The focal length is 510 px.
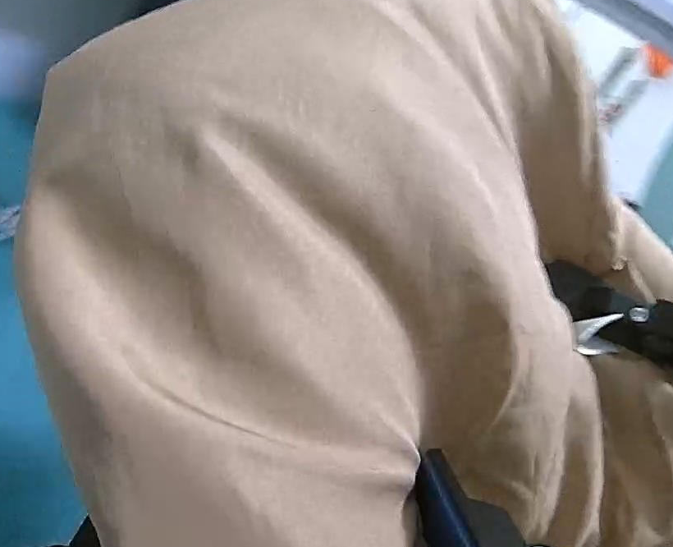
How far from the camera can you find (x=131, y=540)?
2.99 inches

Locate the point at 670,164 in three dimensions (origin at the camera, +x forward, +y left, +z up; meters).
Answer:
(0.768, -0.622, 0.220)

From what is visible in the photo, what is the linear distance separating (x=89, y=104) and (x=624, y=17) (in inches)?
45.01

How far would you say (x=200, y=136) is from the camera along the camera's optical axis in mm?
97

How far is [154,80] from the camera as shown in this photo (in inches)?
3.82

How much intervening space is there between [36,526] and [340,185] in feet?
1.352

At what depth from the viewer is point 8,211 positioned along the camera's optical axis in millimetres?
633

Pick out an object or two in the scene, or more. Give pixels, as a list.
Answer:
- beige garment [298, 297]

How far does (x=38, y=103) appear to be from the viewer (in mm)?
936

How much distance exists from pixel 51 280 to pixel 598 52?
2347 millimetres

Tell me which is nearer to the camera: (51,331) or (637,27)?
(51,331)

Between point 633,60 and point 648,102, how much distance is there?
0.318 meters

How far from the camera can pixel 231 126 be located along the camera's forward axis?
100 mm

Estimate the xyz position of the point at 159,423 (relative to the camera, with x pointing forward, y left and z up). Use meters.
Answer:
(0.082, 0.031, -0.026)

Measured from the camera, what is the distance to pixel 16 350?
0.465 metres

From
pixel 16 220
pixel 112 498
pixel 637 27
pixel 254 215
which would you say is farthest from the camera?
pixel 637 27

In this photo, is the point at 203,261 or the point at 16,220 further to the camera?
the point at 16,220

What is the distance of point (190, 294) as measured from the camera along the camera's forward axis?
9.3 centimetres
